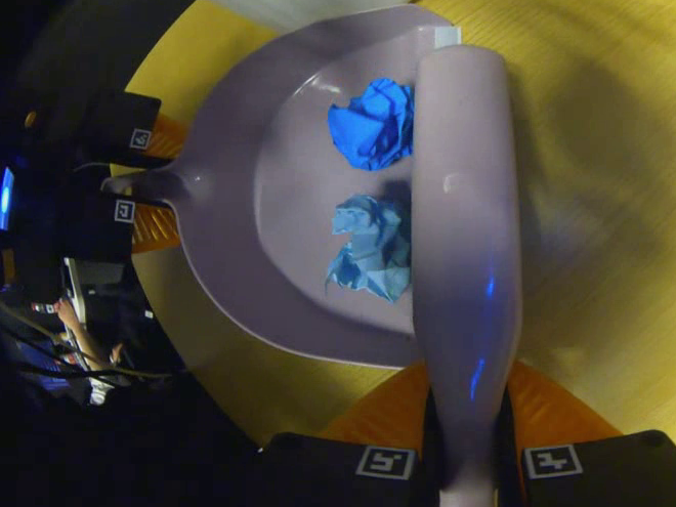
How far does the spot at (392,23) lie from the point of view of this shot in metres?
=> 0.129 meters
Between the spot at (298,201) and the small broom near (464,217), how far is it in metres?
=> 0.118 meters
Compute the depth of the spot at (427,81) in camera coordinates. Answer in metres.
=> 0.096 meters
Tell me which of the spot at (330,153) and the small broom near (464,217) is more distant from the lens.
=> the spot at (330,153)
